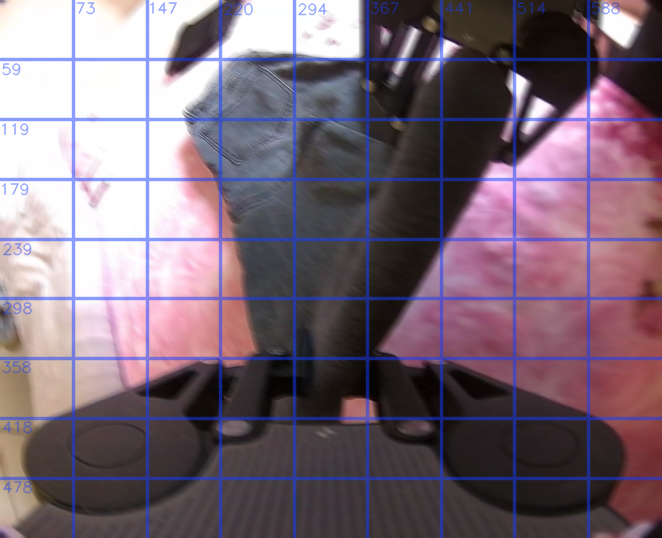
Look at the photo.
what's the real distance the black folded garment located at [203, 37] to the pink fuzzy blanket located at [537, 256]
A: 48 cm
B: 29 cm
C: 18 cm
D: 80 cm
D
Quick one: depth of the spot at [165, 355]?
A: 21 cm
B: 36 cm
B
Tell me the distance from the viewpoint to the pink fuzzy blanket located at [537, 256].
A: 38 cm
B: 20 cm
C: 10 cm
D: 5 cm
B
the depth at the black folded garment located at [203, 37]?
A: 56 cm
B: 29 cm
A
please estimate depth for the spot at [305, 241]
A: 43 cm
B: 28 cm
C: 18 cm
B
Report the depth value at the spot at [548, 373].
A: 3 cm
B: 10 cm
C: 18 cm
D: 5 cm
C
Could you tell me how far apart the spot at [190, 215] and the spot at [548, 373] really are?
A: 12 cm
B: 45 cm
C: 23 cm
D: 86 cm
B
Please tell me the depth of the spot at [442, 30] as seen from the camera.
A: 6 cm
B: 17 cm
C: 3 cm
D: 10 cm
D
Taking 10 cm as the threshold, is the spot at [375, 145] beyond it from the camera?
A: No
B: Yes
B
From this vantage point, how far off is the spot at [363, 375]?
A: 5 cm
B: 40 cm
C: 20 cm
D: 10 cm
D
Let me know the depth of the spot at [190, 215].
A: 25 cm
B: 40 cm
B
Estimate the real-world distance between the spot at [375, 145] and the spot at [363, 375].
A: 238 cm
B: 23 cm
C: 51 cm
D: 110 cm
B
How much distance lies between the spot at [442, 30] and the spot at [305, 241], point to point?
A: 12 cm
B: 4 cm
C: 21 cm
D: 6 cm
C
